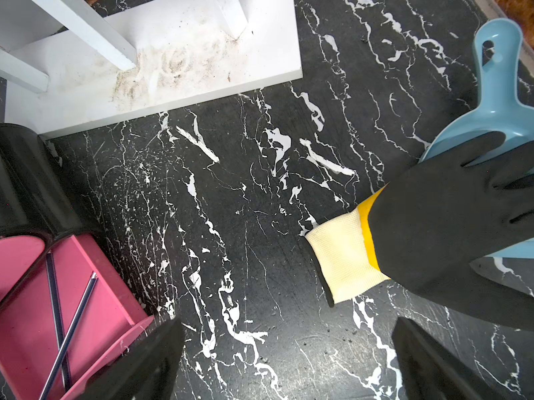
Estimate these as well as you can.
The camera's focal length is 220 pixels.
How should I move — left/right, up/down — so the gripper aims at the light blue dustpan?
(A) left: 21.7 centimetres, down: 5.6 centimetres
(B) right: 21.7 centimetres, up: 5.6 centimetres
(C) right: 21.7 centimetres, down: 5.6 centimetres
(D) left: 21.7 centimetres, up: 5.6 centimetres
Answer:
(B)
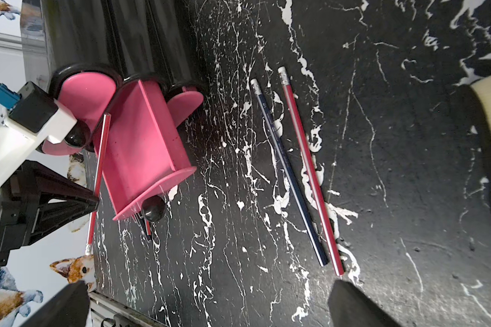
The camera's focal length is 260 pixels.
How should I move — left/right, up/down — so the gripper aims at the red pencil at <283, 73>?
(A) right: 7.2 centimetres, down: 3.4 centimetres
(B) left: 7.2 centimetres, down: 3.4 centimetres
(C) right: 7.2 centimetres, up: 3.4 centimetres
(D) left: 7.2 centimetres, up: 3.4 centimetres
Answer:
(C)
